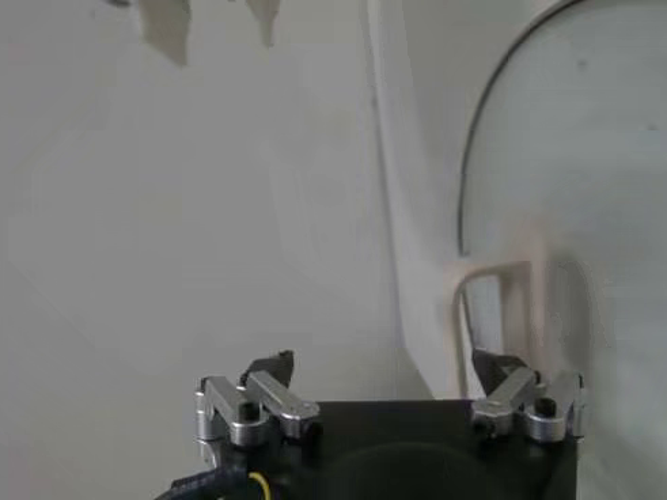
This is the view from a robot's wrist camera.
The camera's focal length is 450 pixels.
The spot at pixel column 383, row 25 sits 48.0 centimetres from the camera.
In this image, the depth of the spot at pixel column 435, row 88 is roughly 36.6 centimetres.
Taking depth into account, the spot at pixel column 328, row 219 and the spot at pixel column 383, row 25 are 24.9 centimetres apart.
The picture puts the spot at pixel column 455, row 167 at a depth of 35.1 centimetres.
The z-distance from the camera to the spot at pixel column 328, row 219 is 61.4 centimetres.
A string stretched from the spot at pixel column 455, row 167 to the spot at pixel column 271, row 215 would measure 31.0 centimetres.
